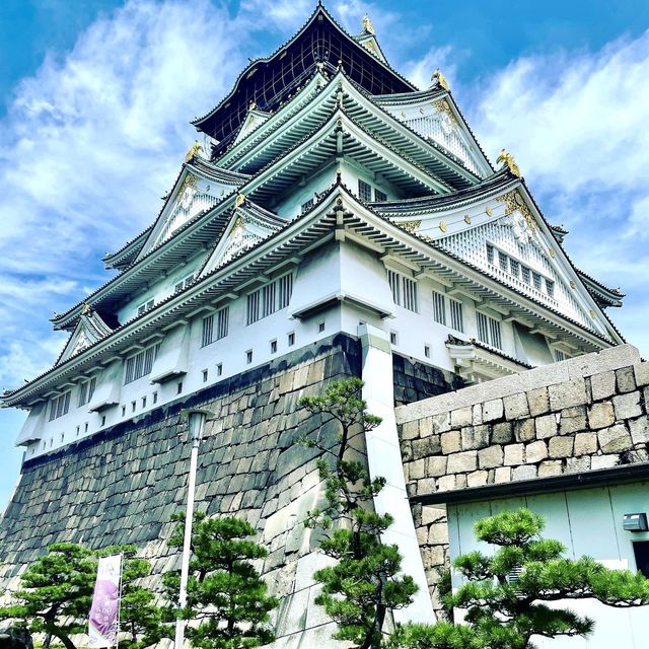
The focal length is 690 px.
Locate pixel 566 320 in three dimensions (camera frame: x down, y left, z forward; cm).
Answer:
(-10, -708, 2009)

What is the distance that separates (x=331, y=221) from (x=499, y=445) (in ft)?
21.1

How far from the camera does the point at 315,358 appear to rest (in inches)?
612

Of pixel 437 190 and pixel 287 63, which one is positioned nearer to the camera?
pixel 437 190

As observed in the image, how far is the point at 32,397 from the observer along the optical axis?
28.0 m

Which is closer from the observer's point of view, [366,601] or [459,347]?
[366,601]

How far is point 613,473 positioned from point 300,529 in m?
6.32

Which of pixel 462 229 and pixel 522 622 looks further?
pixel 462 229

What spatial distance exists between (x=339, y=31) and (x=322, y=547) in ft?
88.0

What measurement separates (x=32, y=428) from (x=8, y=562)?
520 centimetres

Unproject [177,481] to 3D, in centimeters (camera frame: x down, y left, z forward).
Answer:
(423, 396, 1855)

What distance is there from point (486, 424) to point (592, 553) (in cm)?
349

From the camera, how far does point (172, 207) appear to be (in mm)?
29297

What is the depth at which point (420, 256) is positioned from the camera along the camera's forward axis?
1689cm

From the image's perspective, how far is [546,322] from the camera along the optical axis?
66.1 feet

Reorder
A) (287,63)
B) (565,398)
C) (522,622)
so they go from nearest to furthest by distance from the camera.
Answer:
1. (522,622)
2. (565,398)
3. (287,63)

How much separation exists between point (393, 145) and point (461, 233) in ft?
21.8

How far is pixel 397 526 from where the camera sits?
12273mm

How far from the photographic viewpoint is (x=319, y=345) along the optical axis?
15.6 metres

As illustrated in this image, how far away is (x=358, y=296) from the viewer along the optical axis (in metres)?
15.5

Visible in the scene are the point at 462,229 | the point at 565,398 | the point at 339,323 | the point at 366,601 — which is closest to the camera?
the point at 366,601

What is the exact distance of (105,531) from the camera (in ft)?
67.4

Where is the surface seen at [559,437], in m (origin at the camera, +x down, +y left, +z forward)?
(1.81, -3.76, 10.98)
